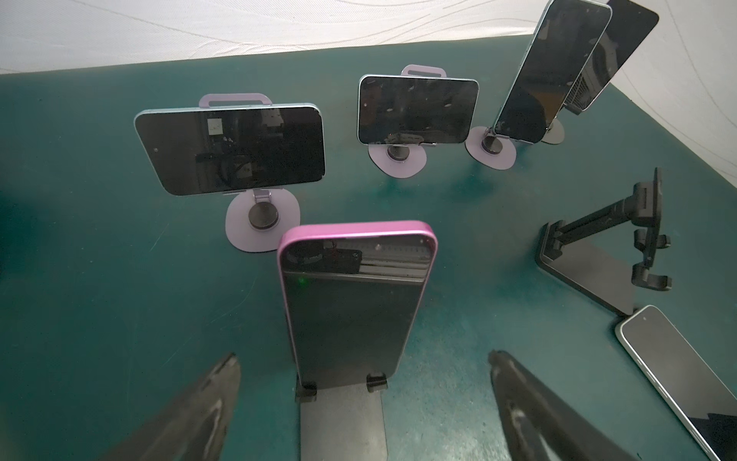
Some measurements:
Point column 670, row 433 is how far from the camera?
~25.3 cm
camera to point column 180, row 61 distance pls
~42.2 cm
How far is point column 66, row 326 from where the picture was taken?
~23.1 cm
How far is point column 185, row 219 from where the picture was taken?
~29.3 cm
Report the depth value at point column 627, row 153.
~45.7 cm
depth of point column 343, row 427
~21.7 cm
